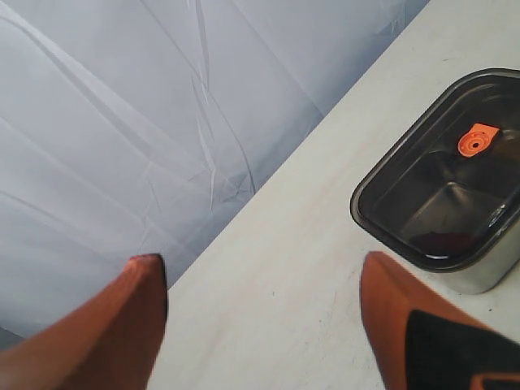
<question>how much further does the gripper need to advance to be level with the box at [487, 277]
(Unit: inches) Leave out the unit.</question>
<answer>7.0</answer>
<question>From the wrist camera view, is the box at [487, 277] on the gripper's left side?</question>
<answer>nope</answer>
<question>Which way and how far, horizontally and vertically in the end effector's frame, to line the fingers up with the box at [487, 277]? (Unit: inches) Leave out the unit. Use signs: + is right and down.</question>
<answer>(7.3, 4.8)</answer>
